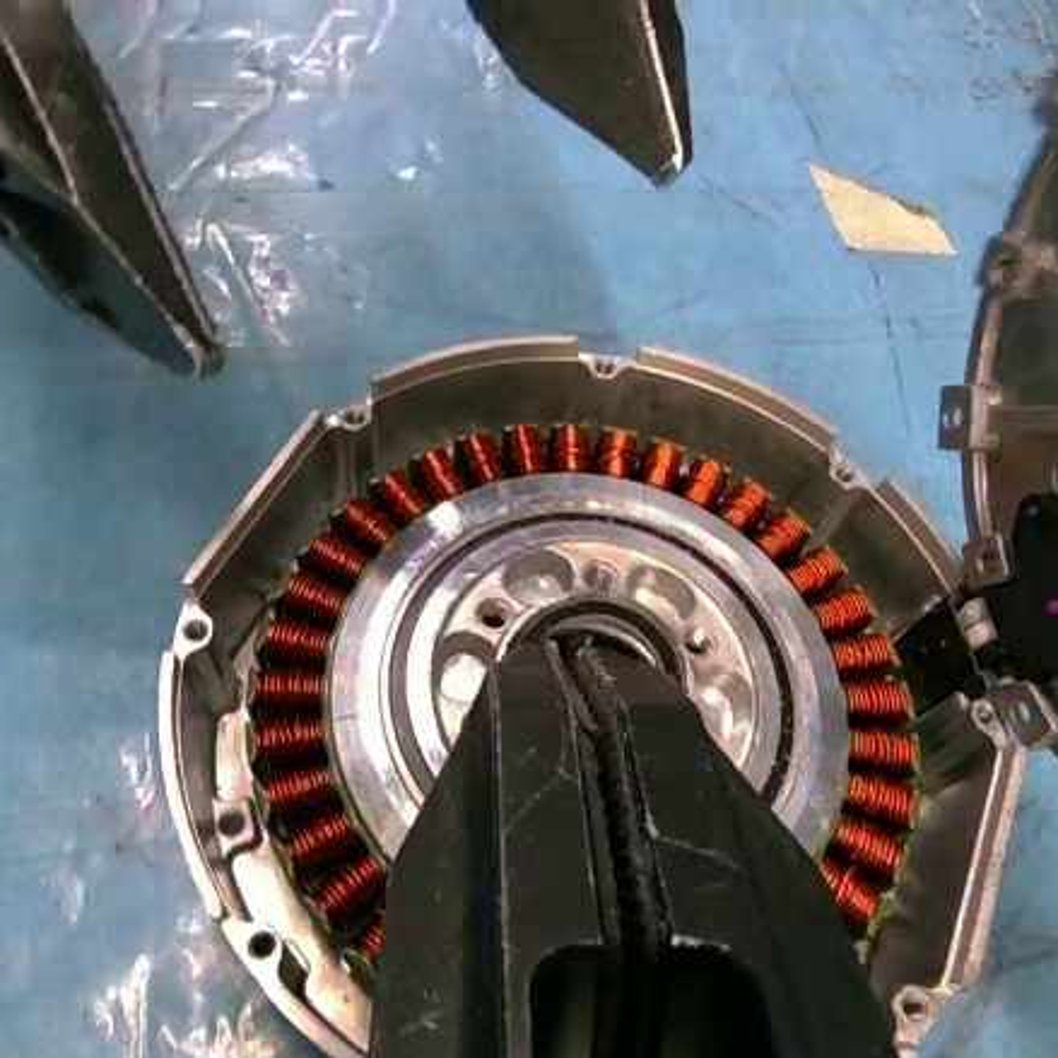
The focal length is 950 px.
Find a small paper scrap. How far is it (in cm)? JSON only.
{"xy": [873, 213], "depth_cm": 18.8}
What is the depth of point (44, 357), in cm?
14.9
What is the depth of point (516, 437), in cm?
12.3
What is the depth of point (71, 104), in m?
0.082
